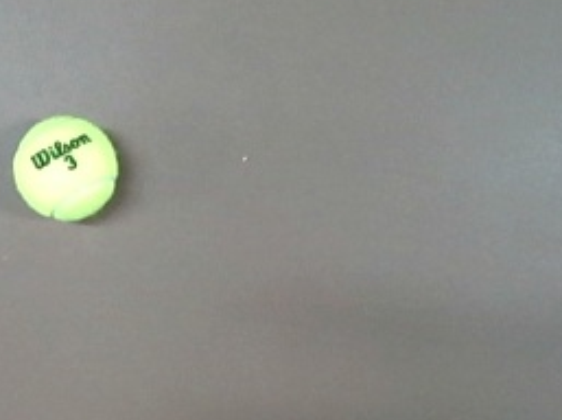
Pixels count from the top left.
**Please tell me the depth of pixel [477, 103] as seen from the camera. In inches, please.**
24.8in.

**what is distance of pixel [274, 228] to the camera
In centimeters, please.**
61.3cm.

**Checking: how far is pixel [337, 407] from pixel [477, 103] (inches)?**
9.2in.

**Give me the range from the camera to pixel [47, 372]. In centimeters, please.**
59.4cm.

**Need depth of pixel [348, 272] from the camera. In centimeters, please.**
62.2cm.

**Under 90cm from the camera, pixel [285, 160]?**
Yes.

